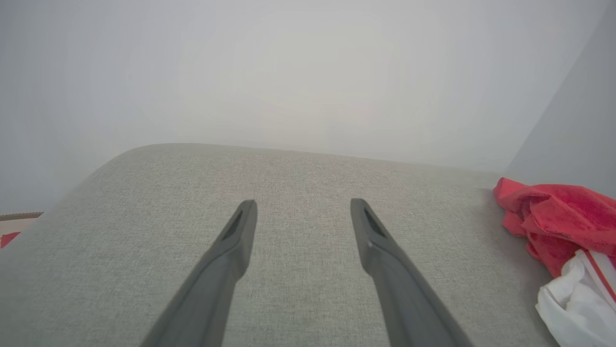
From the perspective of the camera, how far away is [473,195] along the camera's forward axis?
1.102 ft

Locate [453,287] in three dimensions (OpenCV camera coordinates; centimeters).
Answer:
(13.8, 11.5, 21.6)

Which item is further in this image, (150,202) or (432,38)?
(432,38)

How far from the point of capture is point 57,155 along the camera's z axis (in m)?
0.574

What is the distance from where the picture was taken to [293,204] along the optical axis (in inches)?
11.58

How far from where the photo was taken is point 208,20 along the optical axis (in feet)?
1.464

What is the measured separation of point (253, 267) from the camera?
0.703ft

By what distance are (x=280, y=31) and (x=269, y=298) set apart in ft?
1.538

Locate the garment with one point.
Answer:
[558, 217]

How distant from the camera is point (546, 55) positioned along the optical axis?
532 millimetres

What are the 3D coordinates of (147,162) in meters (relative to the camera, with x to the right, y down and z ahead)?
(-0.248, -0.006, 0.361)

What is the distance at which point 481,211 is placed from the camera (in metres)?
0.307

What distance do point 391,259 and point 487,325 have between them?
0.208m

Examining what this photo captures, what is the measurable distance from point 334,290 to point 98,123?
661mm

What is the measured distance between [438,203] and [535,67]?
1.746 feet

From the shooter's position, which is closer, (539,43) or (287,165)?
(287,165)

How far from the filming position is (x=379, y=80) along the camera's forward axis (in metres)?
0.539

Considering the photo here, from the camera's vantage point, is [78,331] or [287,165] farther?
[287,165]
